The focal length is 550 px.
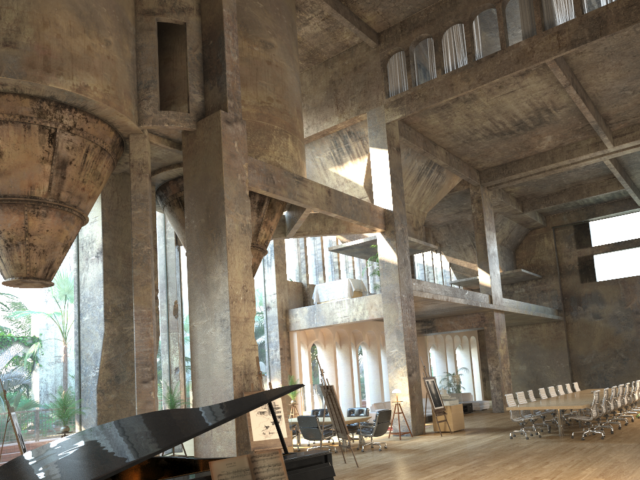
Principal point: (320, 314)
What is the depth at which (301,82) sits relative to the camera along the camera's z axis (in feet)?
58.3

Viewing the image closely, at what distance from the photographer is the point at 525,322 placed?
1094 inches

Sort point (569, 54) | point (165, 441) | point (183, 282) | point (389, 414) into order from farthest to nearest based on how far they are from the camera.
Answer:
point (183, 282) → point (569, 54) → point (389, 414) → point (165, 441)

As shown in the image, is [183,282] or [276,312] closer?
[276,312]

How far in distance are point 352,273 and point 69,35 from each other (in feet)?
46.4

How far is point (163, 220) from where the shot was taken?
42235 mm

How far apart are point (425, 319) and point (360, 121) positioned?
29.7 feet

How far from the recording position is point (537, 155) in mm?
20196

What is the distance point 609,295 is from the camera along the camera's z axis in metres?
27.0

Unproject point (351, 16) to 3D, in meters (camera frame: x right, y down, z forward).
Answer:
(0.86, -8.10, 14.94)

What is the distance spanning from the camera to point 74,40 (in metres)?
8.67

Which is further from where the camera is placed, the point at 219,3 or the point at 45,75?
the point at 219,3

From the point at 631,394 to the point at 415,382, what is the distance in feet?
20.0

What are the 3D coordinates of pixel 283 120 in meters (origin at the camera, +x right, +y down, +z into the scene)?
(-0.84, -4.44, 12.57)

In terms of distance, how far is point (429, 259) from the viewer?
27158 millimetres

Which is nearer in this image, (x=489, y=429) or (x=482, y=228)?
(x=489, y=429)

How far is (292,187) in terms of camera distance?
1238 cm

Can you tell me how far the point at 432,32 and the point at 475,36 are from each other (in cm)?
120

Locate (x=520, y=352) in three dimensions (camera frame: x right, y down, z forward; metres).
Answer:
(10.66, 2.05, 29.22)

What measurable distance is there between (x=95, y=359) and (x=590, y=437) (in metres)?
10.8

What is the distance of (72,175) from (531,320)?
22.6m

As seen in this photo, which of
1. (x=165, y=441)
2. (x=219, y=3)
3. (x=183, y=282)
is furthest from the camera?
(x=183, y=282)

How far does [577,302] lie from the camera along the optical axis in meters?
27.9
